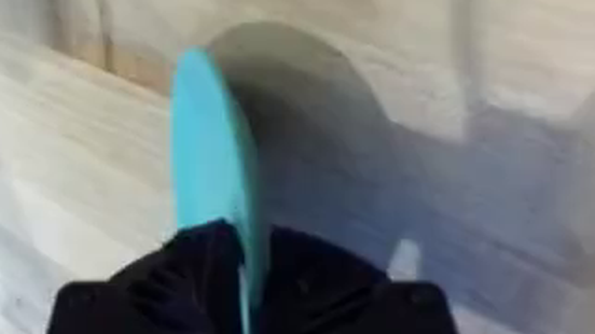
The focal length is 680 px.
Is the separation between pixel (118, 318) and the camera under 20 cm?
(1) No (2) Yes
2

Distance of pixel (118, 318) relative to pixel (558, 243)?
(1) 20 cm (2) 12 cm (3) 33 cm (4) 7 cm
2

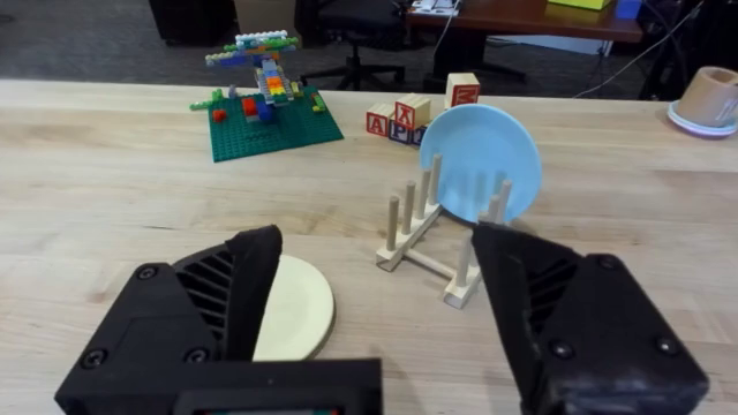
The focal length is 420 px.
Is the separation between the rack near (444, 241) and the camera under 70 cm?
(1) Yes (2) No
1

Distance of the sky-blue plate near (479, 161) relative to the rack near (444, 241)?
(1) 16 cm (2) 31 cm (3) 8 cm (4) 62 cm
3

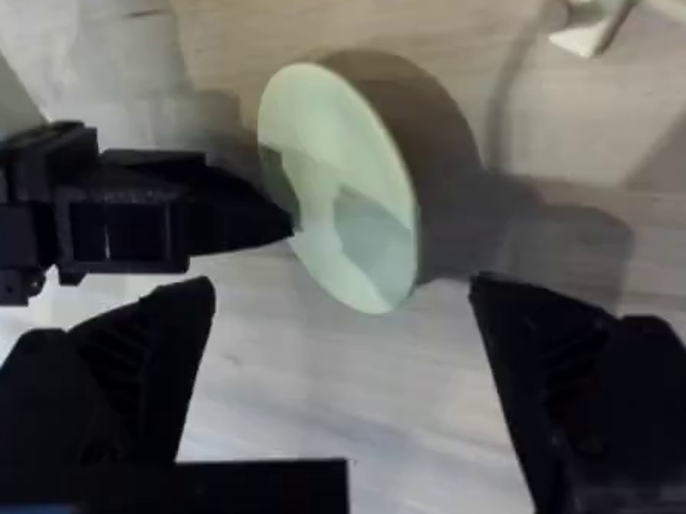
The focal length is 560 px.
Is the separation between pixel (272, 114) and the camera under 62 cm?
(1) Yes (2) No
1

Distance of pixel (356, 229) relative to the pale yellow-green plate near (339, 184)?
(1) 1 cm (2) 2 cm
2

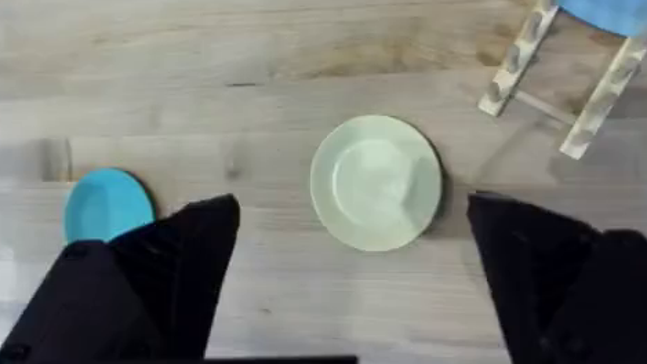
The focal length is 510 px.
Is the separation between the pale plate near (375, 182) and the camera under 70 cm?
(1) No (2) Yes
2

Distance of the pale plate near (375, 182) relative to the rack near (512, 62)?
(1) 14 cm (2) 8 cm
1

